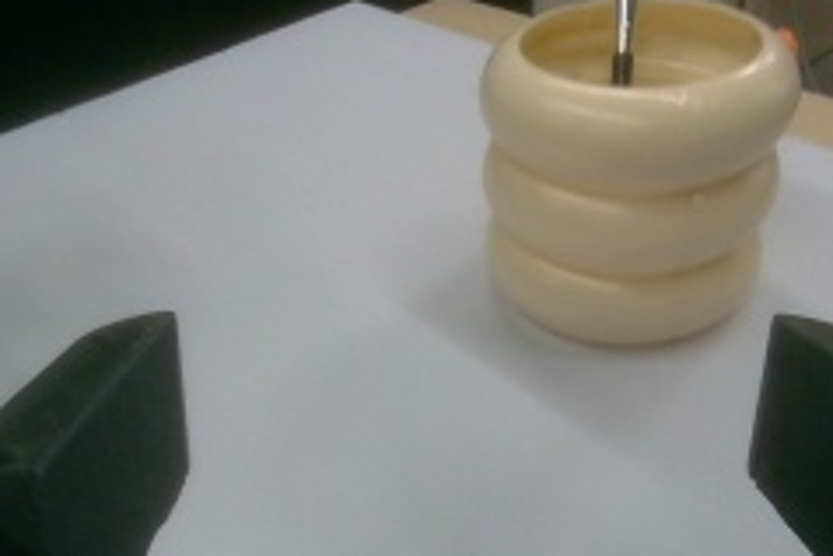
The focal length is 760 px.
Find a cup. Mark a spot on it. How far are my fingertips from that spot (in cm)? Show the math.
Where the fingertips would meet: pixel (458, 344), depth ~ 11.2 cm
Cup: pixel (631, 169), depth ~ 23.1 cm
Forward = object depth - fingertip depth = 23.1 - 11.2 = 11.9 cm
Right of the fingertips ~ 6.2 cm
Down from the fingertips ~ -4.6 cm
Total distance = sqrt(forward**2 + right**2 + down**2) = sqrt(11.9**2 + 6.2**2 + (-4.6)**2) = 14.2 cm
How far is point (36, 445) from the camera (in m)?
0.066
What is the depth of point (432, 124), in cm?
43.4
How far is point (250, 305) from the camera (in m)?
0.324
